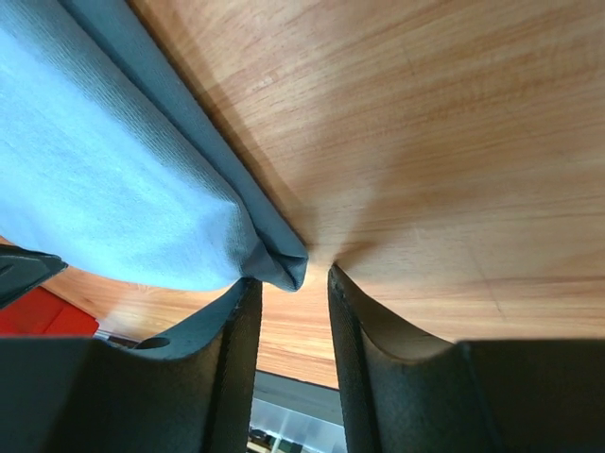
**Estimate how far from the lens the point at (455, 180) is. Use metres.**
It's 0.091 metres away.

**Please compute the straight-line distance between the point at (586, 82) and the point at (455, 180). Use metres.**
About 0.033 metres, straight-line.

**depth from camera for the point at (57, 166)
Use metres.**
It's about 0.142 metres away.

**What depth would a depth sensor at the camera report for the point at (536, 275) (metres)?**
Somewhere near 0.106 metres.

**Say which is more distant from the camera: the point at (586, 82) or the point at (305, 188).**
The point at (305, 188).

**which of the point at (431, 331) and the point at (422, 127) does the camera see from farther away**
Farther: the point at (431, 331)

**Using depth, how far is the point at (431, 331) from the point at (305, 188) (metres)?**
Approximately 0.091 metres.

